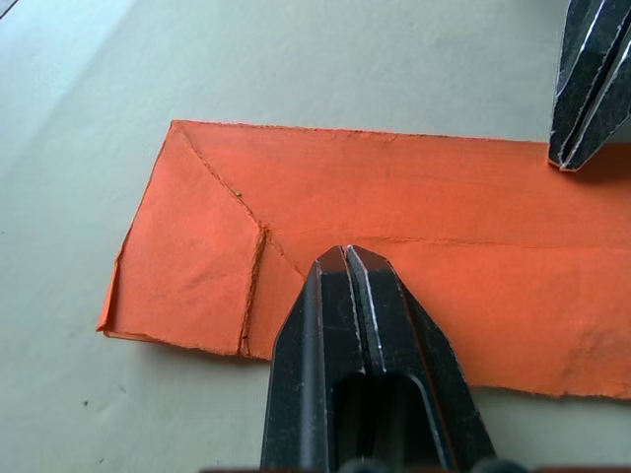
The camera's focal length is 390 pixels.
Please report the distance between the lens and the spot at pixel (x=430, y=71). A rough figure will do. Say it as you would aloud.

one hundred thirty-five millimetres

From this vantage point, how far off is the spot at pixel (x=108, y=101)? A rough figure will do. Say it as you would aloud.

one hundred forty-four millimetres

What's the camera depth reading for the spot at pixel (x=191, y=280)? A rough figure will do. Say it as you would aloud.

ninety-eight millimetres

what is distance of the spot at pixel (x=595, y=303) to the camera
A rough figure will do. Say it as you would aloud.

ninety-two millimetres

